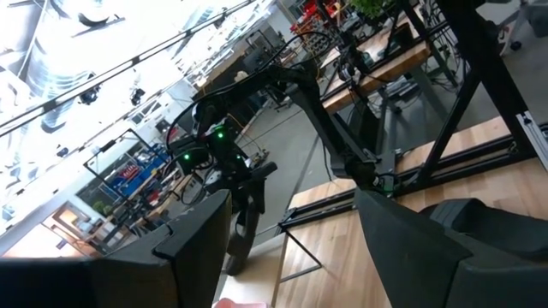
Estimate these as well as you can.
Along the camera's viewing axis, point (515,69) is 2.0 m out.
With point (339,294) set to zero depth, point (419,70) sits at 0.9 m.
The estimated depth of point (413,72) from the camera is 1.5 m.
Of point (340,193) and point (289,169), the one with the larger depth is point (289,169).
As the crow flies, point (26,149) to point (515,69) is 5.4 m.
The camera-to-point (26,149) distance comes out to 3.7 m.
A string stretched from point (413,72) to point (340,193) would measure 1.0 m.
